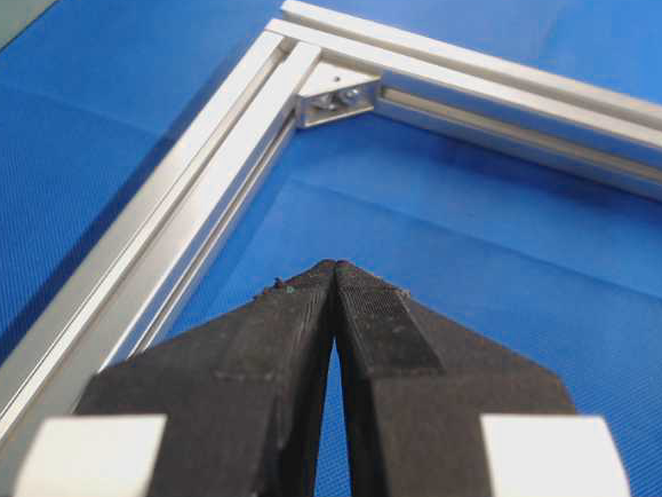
Query: How far does the corner bracket seen at (337, 97) lie from the point of view of this shot (cm)? Return JSON.
Result: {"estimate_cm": 32.0}
Query: Between the point at (13, 471) and the point at (30, 242), which is at greater depth? Return JSON.
Result: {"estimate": "point at (30, 242)"}
Query: How far from the camera would you say the point at (502, 421) is (cm)? Return JSON.
Result: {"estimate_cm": 6.9}
Query: Compute the depth of the point at (316, 5) in camera coordinates. Report lengths in cm. Return JSON.
Result: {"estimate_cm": 38.8}
Query: Do you think the point at (389, 372) or the point at (553, 326) is closer to the camera? Return JSON.
Result: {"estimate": "point at (389, 372)"}
Query: Kindly provide the distance between the corner bracket seen at (337, 97) and the point at (316, 5). Report lengths in cm. Return JSON.
Result: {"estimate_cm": 9.3}
Query: From the camera, how far is the point at (241, 127) (cm)? Return JSON.
Result: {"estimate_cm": 28.8}
